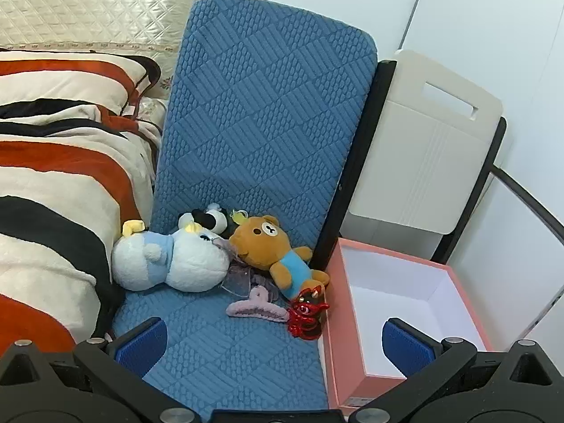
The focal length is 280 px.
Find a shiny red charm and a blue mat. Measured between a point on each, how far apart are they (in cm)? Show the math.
Shiny red charm: pixel (307, 317), depth ≈ 57.1 cm
Blue mat: pixel (260, 136), depth ≈ 57.6 cm
Difference in the image plane ≈ 39.6 cm
Depth difference = 57.6 − 57.1 = 0.5 cm
Total distance = √(difference in the image plane² + depth difference²) = √(39.6² + 0.5²) = 39.6 cm
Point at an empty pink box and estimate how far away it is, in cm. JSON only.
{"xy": [407, 310], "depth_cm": 71.2}
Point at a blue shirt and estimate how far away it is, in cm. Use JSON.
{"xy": [294, 274], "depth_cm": 62.1}
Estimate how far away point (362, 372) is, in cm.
39.7
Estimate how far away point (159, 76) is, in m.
0.90
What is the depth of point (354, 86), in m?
0.51
